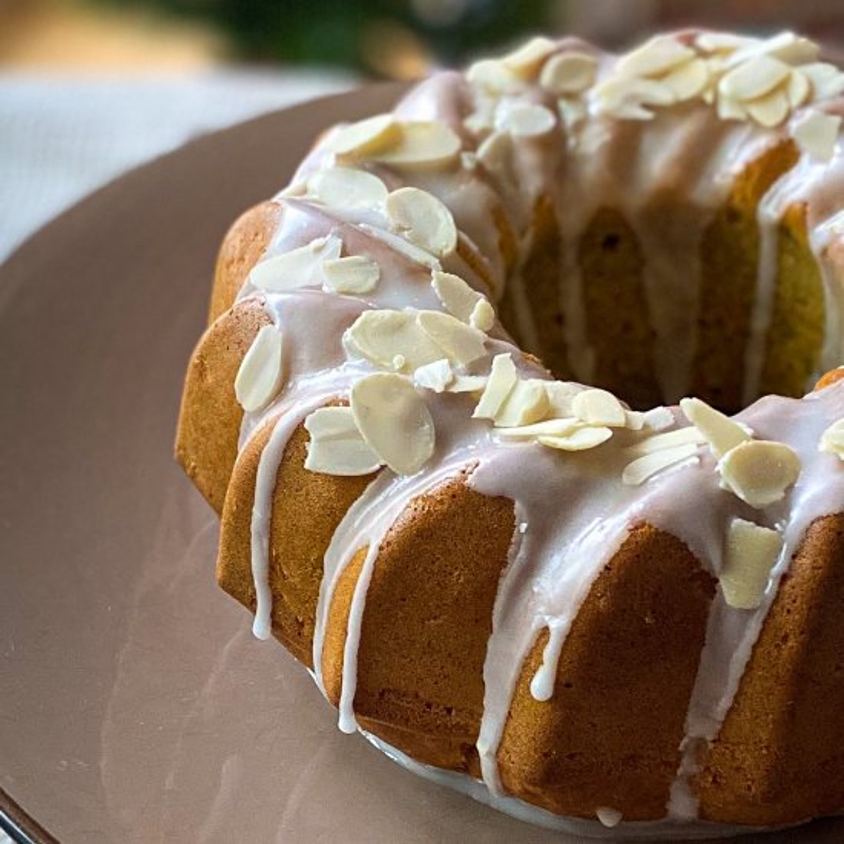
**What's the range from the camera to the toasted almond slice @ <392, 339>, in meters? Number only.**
0.437

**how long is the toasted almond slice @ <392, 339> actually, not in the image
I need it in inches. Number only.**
0.7

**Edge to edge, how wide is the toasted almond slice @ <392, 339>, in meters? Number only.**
0.011

